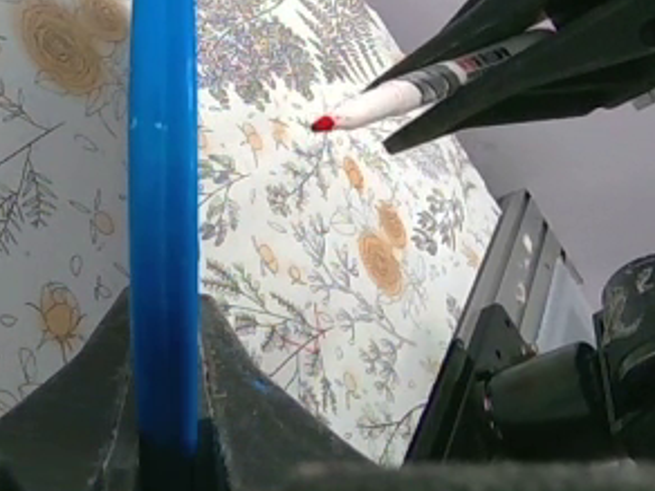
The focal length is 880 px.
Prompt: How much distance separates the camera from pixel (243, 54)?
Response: 0.458 m, roughly.

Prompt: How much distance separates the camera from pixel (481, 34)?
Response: 0.263 m, roughly.

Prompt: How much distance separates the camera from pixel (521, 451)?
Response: 0.483 m, roughly.

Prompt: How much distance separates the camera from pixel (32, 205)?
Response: 0.284 m, roughly.

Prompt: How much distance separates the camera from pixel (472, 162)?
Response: 0.753 m, roughly.

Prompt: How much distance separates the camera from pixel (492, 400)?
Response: 0.490 m, roughly.

